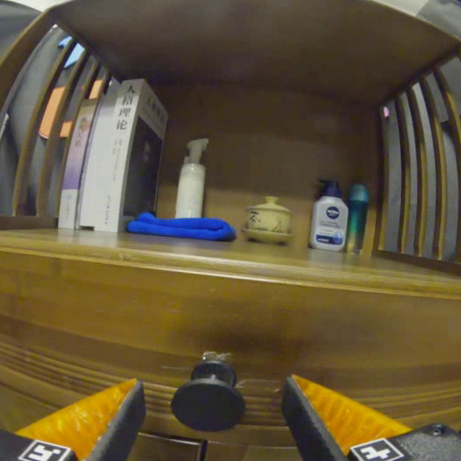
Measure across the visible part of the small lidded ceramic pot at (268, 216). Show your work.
Physical span ≈ 9.0 cm
Edges: (246, 217), (291, 222)
Apparent span = √((291 - 246)² + (222 - 217)²) = 45 px
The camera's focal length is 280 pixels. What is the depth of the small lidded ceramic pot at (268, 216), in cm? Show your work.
Distance from the camera = focal length × physical span / apparent span = 280 × 9.0 / 45 = 56.0 cm
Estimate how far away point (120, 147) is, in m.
0.39
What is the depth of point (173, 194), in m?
0.59
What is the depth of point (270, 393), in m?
0.15
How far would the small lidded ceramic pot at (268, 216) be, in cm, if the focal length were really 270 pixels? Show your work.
Distance from the camera = focal length × physical span / apparent span = 270 × 9.0 / 45 = 54.0 cm
